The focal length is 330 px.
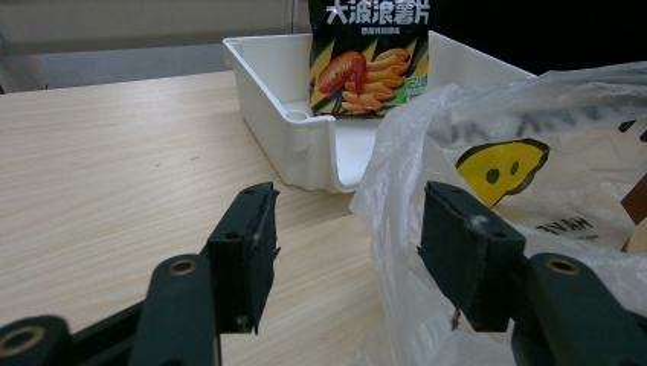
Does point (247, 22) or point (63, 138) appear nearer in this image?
point (63, 138)

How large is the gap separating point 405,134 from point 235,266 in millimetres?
111

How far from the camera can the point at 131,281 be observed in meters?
0.213

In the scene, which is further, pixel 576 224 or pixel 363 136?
pixel 363 136

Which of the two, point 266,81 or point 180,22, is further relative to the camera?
point 180,22

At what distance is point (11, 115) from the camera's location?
346mm

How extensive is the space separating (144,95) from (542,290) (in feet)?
1.493

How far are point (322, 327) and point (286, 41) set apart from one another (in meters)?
0.310

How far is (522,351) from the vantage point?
0.070 m

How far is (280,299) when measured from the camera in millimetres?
214

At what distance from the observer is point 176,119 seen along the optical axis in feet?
1.219

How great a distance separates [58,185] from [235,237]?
283 millimetres

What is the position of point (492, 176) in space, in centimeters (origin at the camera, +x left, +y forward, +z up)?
(-12.9, 25.3, 0.6)

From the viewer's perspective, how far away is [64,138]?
32.4 centimetres

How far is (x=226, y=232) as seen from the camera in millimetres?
74

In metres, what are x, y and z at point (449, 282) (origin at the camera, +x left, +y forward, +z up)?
(-0.033, 0.088, -0.026)

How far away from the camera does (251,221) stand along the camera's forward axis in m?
0.079
